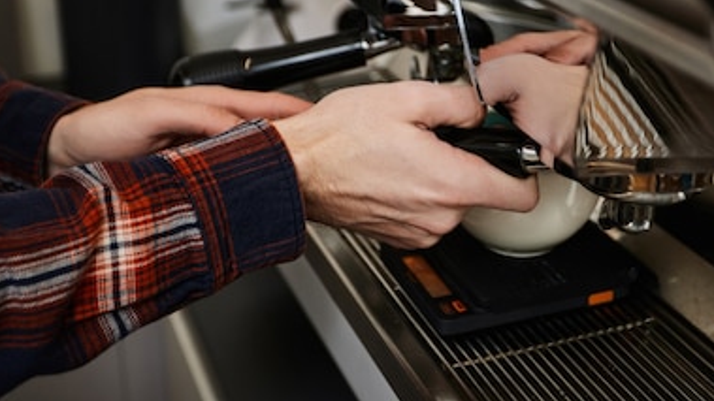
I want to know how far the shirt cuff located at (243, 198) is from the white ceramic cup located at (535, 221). 22.8 centimetres
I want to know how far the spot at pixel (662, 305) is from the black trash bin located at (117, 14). 143.9 centimetres
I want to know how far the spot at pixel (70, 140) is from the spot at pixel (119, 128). 4.9 centimetres
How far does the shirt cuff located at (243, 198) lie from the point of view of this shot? 79.9 centimetres
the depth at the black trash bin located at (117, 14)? 221.7 centimetres
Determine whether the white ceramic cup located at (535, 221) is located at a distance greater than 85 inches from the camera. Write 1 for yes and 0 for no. 0
